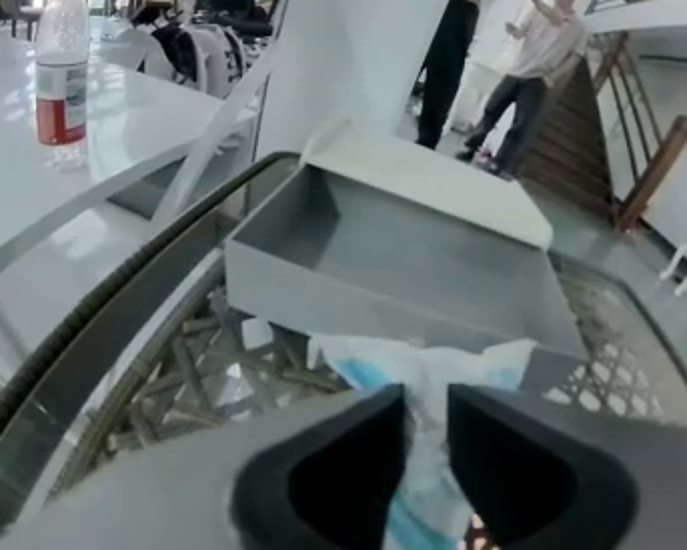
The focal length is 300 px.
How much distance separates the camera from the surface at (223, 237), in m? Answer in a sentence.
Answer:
In camera coordinates, the surface at (223, 237) has a depth of 0.266 m.
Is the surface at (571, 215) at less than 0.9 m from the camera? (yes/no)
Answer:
no
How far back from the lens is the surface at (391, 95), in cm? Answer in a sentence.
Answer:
The camera sees the surface at (391, 95) at a depth of 39.0 cm.
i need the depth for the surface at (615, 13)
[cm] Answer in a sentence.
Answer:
From where the picture was taken, the surface at (615, 13) is about 201.1 cm away.
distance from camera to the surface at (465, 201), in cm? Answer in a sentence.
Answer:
Relative to the camera, the surface at (465, 201) sits at a depth of 26.4 cm.
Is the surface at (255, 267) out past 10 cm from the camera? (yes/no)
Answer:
yes
